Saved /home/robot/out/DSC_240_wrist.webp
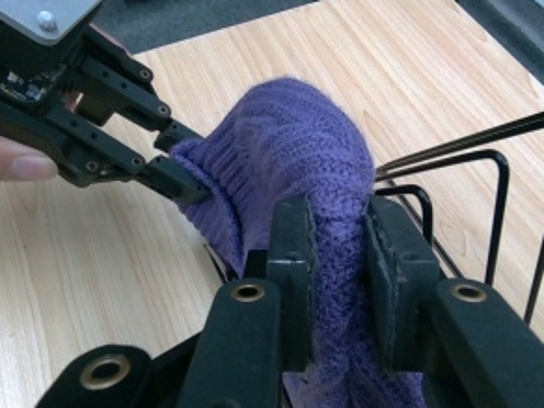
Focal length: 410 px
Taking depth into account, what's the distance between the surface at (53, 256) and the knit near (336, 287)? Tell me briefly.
Best guess: 27.9 cm.
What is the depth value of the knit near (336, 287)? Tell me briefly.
Roughly 9.0 cm.
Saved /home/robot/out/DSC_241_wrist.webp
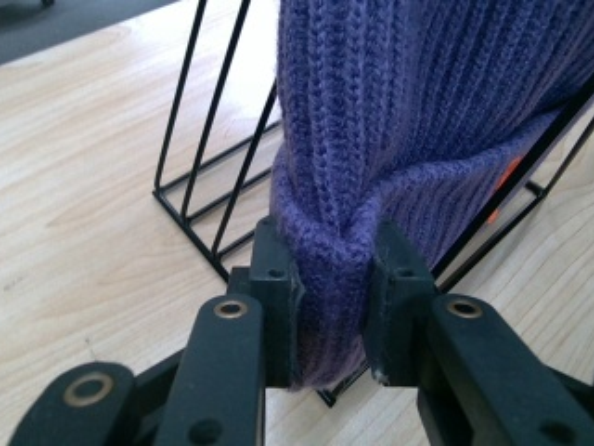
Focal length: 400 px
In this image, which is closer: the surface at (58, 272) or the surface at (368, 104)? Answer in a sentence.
The surface at (368, 104) is closer to the camera.
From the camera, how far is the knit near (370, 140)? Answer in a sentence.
It's 8.3 cm away.
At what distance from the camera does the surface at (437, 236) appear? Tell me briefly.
13.8 cm or so.
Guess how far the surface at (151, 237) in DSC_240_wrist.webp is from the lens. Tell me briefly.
Roughly 31.4 cm from the viewpoint.
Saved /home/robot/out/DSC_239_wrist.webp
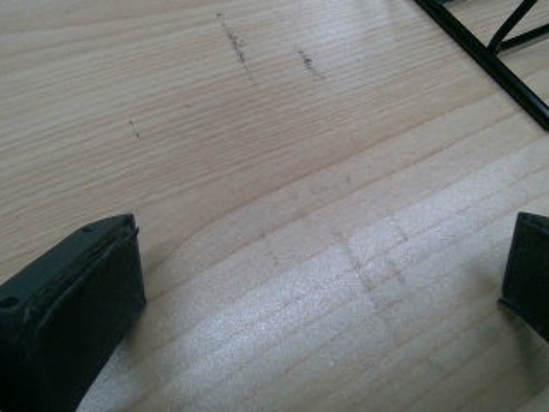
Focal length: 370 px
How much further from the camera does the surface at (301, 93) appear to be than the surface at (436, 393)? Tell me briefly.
4.2 cm.
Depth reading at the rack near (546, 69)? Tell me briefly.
Somewhere near 13.0 cm.
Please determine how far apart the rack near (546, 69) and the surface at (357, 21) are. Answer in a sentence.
That's roughly 7.0 cm.
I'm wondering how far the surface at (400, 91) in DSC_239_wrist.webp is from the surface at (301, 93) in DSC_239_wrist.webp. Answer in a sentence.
It's about 3.4 cm.
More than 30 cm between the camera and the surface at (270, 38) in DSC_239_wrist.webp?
No
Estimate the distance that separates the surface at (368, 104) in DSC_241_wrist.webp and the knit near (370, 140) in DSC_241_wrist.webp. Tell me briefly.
About 0.7 cm, straight-line.
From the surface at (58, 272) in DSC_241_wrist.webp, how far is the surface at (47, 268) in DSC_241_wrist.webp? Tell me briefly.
Just about 0.7 cm.
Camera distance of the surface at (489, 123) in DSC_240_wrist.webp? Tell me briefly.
Looks like 35.8 cm.
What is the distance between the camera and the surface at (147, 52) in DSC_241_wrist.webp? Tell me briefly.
33.6 cm, roughly.
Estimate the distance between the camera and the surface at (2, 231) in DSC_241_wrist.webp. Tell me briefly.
Close to 23.0 cm.
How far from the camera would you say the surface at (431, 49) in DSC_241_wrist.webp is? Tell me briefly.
Around 8.9 cm.
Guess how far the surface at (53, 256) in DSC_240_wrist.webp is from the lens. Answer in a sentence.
The surface at (53, 256) in DSC_240_wrist.webp sits about 30.7 cm away.
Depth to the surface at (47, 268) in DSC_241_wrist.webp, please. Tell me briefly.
About 21.8 cm from the camera.
